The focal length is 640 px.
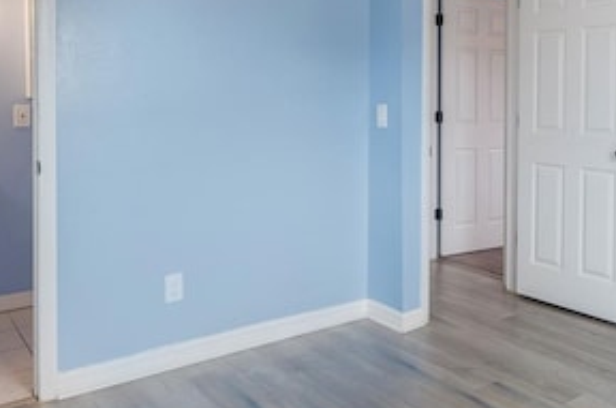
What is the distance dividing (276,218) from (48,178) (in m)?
1.12

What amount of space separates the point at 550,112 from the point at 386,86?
1032mm

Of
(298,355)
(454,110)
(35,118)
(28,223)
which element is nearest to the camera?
(35,118)

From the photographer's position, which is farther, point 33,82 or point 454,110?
point 454,110

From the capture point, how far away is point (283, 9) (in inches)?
129

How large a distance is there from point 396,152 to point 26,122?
2261 millimetres

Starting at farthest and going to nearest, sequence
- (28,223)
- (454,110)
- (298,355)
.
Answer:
(454,110) > (28,223) > (298,355)

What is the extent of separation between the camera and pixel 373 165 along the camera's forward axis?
366 centimetres

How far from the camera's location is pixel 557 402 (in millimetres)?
2677

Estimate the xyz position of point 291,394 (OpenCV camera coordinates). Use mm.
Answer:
(-47, 779, 2897)

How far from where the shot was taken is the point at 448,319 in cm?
369

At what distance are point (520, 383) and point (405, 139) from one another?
1.32 meters

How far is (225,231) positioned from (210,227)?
0.28 ft

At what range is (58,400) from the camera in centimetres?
294

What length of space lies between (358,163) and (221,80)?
950 mm

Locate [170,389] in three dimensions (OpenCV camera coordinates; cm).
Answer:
(-56, 77, 300)

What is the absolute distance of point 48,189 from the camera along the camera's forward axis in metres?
2.81

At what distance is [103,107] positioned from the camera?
2874mm

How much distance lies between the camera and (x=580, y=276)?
3625 mm

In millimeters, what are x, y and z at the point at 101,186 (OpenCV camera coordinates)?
(-871, -95, 2925)

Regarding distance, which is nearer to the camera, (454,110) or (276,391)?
(276,391)

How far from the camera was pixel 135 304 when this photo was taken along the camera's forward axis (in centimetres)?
309

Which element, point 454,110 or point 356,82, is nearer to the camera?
point 356,82
